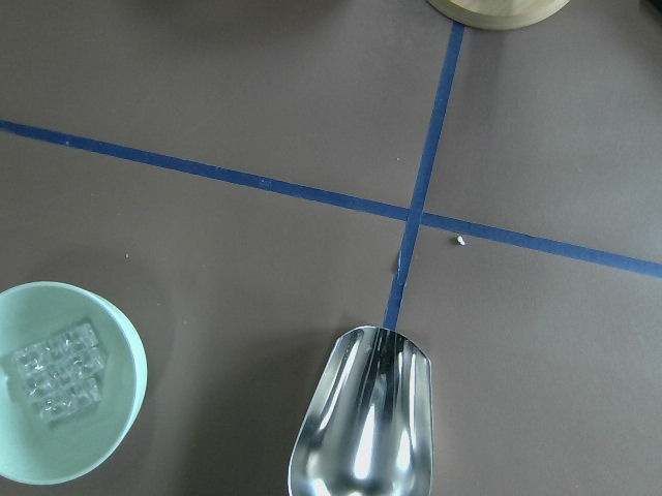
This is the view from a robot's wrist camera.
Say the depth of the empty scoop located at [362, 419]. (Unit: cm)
34.1 centimetres.
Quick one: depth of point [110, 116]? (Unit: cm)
39.1 centimetres.
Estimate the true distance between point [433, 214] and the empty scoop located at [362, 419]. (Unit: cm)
16.2 centimetres.
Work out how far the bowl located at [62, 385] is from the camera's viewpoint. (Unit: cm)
36.8 centimetres.
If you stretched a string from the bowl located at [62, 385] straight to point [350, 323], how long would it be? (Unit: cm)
22.7 centimetres.
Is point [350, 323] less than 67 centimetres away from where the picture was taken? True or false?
True.
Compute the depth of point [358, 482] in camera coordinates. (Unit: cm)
33.5 centimetres.
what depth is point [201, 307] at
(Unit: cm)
37.8 centimetres.
